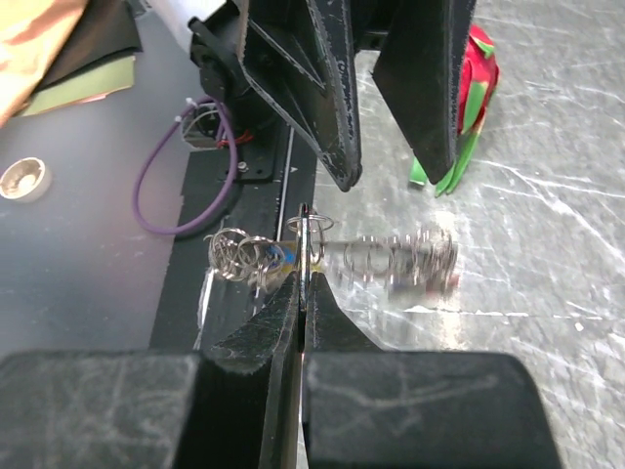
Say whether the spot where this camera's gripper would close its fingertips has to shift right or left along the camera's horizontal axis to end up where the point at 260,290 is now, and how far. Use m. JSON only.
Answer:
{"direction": "left", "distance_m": 0.057}

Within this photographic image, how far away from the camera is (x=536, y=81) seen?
1.526 feet

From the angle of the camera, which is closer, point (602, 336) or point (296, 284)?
point (296, 284)

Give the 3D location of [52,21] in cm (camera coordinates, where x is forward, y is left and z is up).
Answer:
(61.9, 43.5, 34.3)

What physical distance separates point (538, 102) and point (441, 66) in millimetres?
375

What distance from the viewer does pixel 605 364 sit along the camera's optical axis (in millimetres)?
325

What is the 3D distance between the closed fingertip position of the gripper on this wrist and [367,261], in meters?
0.25

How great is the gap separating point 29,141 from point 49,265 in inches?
8.74

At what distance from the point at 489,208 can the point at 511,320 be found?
118mm

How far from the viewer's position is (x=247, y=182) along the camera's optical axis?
460 mm

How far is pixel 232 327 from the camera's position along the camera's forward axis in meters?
0.39

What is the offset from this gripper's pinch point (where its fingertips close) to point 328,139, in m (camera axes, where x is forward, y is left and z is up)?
(0.000, -0.009, 0.055)

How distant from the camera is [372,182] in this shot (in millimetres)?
439

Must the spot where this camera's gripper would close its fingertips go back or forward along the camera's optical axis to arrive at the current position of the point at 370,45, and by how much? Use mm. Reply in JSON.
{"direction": "forward", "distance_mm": 48}

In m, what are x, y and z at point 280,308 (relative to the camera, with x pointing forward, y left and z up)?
(0.104, 0.011, -0.020)

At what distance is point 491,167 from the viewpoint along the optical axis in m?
0.42

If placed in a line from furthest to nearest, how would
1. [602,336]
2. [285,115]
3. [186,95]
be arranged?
[186,95] → [602,336] → [285,115]

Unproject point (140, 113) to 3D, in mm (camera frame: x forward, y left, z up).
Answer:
(543, 255, 169)

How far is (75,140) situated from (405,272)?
490mm

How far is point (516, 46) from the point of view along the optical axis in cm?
49.5

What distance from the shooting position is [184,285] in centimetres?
41.3

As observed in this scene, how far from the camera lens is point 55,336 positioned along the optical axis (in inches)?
16.23

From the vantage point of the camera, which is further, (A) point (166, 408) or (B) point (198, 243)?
(B) point (198, 243)

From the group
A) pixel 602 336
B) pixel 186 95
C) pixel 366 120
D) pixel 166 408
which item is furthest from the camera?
pixel 186 95

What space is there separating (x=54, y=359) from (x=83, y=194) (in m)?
0.54

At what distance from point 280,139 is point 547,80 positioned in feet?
1.10

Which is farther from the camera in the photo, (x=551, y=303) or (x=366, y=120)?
(x=366, y=120)
